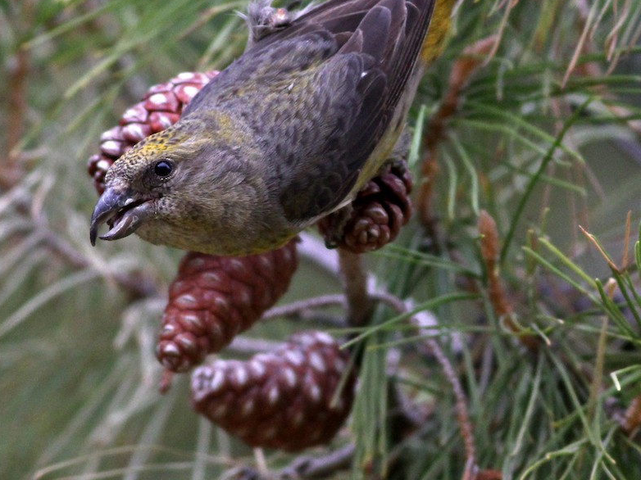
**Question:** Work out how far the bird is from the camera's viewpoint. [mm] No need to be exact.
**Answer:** 405

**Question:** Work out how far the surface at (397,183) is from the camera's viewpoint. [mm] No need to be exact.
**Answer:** 364

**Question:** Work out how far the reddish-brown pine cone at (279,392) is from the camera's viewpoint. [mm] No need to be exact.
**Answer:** 377

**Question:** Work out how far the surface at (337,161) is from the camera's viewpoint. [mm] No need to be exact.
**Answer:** 389

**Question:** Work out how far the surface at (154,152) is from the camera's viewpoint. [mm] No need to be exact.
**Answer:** 380

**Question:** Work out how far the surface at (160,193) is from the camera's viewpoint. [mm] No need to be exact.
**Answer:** 390

